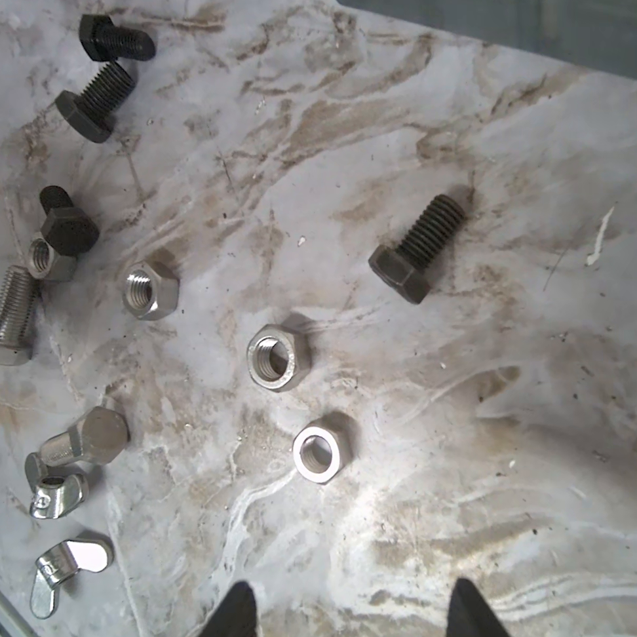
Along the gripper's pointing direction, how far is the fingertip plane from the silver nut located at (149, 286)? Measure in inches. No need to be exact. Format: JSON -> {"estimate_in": 5}
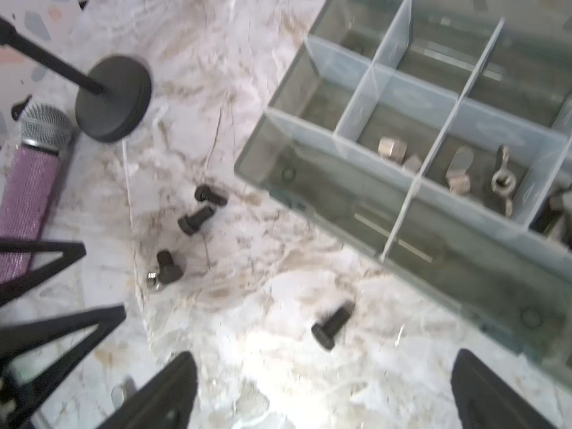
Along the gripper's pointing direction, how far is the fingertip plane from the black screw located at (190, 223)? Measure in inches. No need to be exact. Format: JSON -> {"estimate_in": 7}
